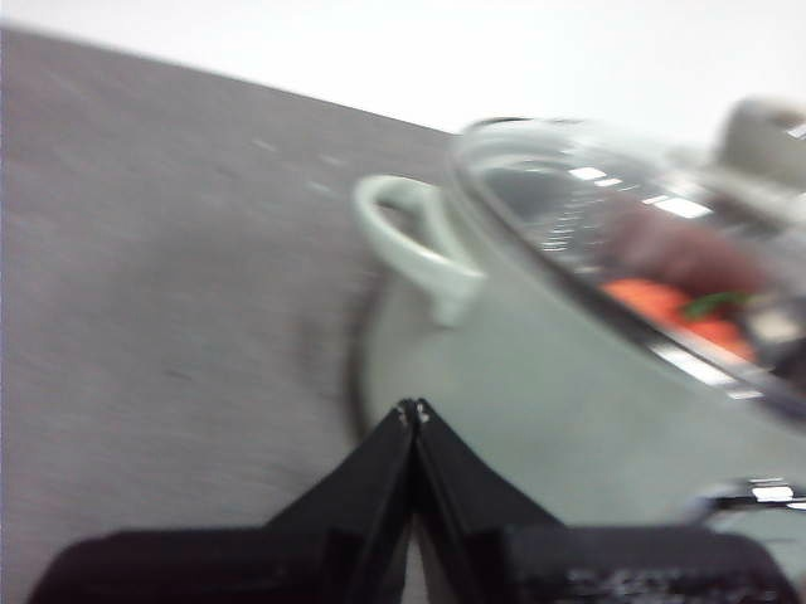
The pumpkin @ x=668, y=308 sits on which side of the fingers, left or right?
I'm going with right.
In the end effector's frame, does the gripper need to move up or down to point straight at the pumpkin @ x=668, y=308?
It's down.
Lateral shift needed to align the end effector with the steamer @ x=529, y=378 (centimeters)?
I'd say 3.9 centimeters right.
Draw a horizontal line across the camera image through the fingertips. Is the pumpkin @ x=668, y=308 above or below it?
In the camera image, the pumpkin @ x=668, y=308 is above the fingertips.
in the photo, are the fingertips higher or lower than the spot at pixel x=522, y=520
The fingertips are higher in the photo.
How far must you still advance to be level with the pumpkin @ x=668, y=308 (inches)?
5.7 inches along the approach axis.
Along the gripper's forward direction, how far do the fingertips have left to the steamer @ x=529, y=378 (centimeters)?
Estimated 5.3 centimeters.
